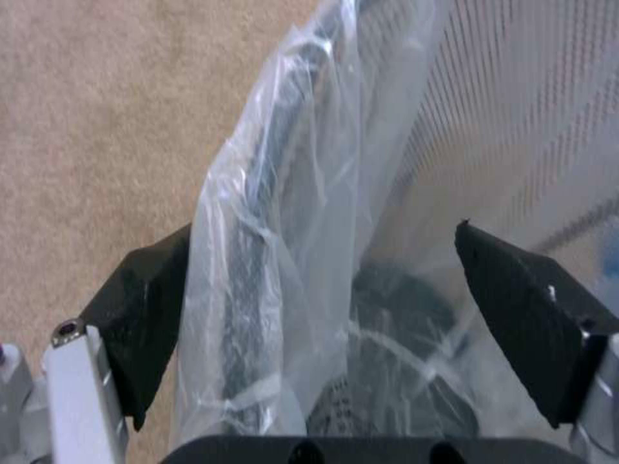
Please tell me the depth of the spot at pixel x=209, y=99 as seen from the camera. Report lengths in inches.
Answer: About 14.7 in from the camera.
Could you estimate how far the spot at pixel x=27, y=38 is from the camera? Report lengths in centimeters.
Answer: Depth: 37.0 cm.
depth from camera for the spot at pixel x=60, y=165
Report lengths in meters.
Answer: Around 0.335 m.
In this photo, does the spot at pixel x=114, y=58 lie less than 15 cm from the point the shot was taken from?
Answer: No
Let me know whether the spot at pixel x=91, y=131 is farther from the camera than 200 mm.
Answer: Yes
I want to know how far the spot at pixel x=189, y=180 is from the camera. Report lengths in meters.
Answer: 0.346 m or so.
